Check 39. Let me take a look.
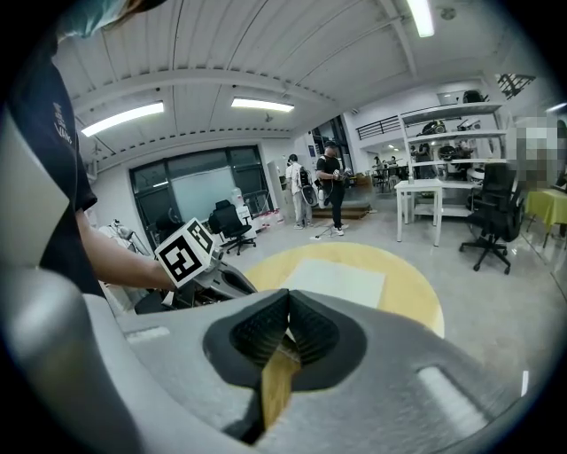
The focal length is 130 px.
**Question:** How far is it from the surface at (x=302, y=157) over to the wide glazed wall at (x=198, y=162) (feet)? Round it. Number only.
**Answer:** 11

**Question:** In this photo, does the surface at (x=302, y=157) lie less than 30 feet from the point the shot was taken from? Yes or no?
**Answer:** yes

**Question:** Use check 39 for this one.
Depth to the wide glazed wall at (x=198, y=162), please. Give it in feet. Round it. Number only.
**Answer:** 10

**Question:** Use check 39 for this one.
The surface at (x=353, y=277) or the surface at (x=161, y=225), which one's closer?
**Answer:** surface at (x=353, y=277)

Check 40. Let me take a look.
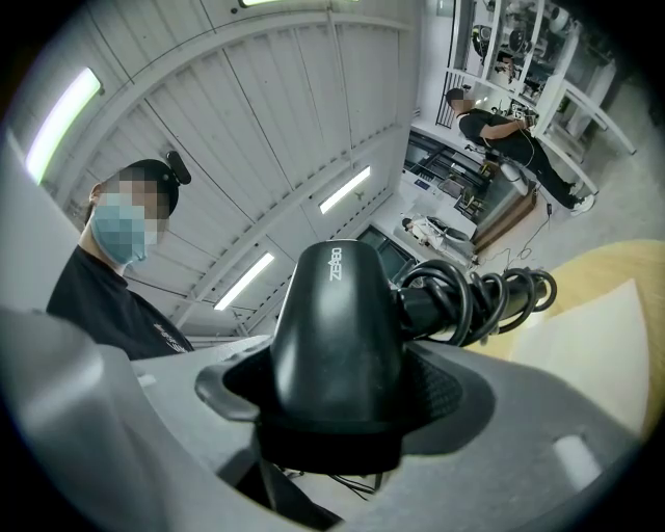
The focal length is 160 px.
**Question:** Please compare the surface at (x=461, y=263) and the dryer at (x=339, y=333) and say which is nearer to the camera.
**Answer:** dryer at (x=339, y=333)

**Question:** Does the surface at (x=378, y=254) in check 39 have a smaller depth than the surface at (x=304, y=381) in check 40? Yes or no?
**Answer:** no

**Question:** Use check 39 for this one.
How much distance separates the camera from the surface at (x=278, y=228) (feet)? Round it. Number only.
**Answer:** 12

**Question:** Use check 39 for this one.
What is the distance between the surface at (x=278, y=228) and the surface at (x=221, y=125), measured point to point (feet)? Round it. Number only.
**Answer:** 10

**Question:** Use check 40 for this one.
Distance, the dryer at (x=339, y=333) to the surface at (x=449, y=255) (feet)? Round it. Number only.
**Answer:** 11

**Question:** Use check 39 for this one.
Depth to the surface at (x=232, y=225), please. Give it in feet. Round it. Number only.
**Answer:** 10

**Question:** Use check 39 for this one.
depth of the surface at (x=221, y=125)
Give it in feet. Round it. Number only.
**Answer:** 9

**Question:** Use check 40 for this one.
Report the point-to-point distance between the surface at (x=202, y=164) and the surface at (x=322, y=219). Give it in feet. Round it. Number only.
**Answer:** 8

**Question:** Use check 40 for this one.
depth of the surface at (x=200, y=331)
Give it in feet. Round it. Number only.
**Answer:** 8

